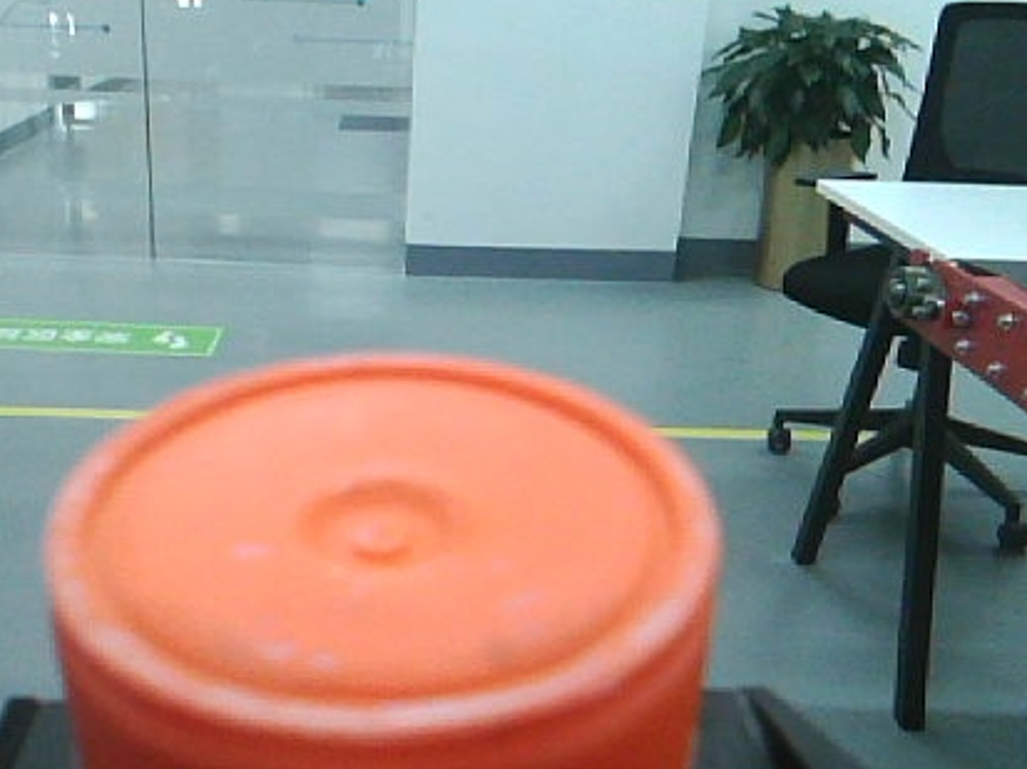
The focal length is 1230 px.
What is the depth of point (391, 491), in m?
0.083
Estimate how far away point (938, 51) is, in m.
2.887
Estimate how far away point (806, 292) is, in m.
2.673
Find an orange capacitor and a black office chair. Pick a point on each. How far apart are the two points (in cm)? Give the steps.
Orange capacitor: pixel (379, 708), depth ≈ 6.9 cm
Black office chair: pixel (1020, 108), depth ≈ 275.1 cm
Gap in the image plane ≈ 161.5 cm
Depth gap = 275.1 - 6.9 = 268.2 cm
Total distance = √(gap in the image plane² + depth gap²) = √(161.5² + 268.2²) = 313.1 cm
